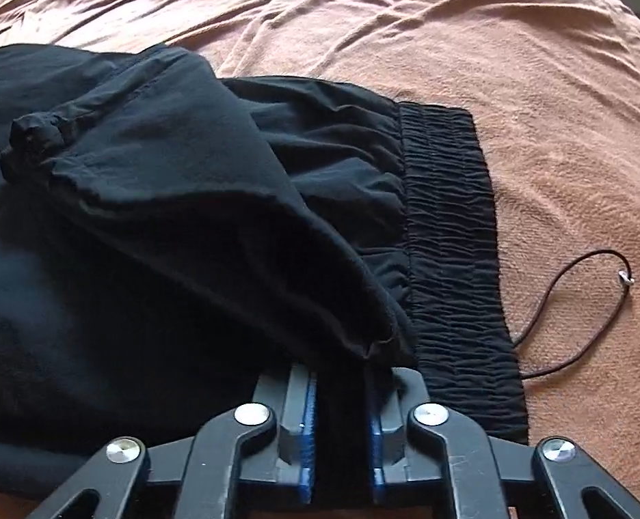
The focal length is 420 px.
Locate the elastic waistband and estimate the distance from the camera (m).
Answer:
(450, 237), 0.181 m

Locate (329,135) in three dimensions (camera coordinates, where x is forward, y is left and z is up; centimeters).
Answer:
(21.3, -0.4, 6.2)

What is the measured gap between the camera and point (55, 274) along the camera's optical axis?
15.3 centimetres

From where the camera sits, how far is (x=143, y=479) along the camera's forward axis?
0.239ft

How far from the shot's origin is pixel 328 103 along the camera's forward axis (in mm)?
222

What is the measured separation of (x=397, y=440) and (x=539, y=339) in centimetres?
12.5

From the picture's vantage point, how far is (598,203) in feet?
0.722

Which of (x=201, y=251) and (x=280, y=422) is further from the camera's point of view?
(x=201, y=251)

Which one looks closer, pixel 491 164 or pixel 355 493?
pixel 355 493

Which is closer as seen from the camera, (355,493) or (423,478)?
(423,478)

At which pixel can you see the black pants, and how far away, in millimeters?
(82, 244), 157 millimeters

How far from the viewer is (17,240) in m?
0.161

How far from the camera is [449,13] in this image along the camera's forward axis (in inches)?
13.74

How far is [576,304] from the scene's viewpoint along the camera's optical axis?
0.186 m

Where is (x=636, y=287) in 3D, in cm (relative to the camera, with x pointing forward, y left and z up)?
(18.8, -16.7, -1.7)

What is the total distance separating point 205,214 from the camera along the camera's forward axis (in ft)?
0.422

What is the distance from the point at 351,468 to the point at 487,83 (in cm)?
28.1

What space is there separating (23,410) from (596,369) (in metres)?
0.237

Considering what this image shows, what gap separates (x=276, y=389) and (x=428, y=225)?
10.8 centimetres
